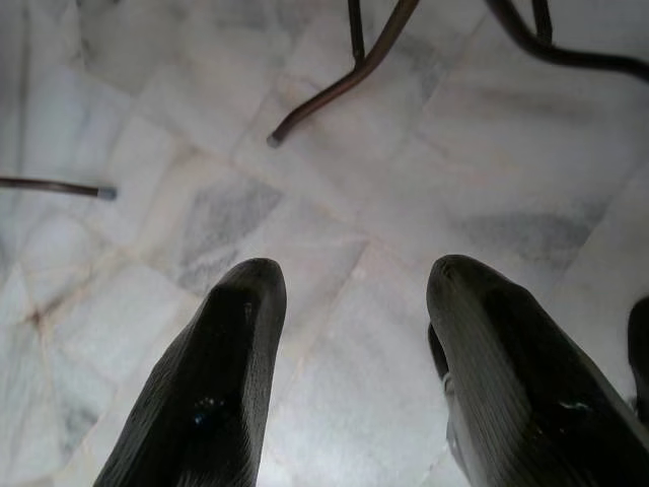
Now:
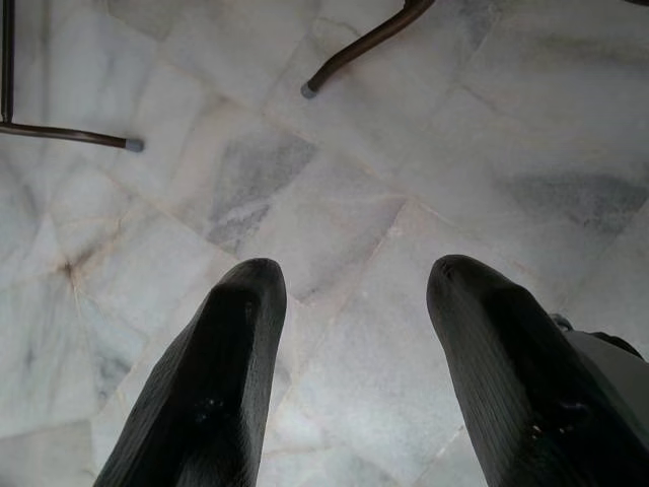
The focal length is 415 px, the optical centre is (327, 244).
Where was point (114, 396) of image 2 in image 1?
[79, 449]
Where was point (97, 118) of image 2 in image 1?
[71, 168]
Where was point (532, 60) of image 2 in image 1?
[478, 111]
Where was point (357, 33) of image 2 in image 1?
[318, 89]
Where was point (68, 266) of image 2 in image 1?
[36, 315]
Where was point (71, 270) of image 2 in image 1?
[39, 319]
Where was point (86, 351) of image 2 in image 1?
[52, 403]
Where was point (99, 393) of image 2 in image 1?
[64, 447]
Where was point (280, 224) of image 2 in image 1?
hidden
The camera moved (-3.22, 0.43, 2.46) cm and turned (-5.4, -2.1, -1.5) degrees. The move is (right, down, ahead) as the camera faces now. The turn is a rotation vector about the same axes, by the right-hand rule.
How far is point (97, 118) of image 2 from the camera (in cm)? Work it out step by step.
Match in image 1: (71, 168)
Lens distortion: small
Without the rotation = (71, 168) rotated by (5.4, 2.1, 1.5) degrees = (89, 122)
Parallax in x = 89 - 97 = -8 px, too small to triangulate
Depth by eye ~ 89.3 cm
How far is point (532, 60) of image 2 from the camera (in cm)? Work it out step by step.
Match in image 1: (478, 111)
Lens distortion: small
Without the rotation = (478, 111) rotated by (5.4, 2.1, 1.5) degrees = (505, 69)
Parallax in x = 505 - 532 = -27 px
Pixels from centre = 505 - 327 = 178 px
Depth = (focal length * move right - pixels from centre * move ahead) / parallax = (415 * (-3.22) - 178 * 2.46) / (-27) = (-1336.3 - 437.88) / (-27) = -1774.18 / (-27) = 65.7 cm
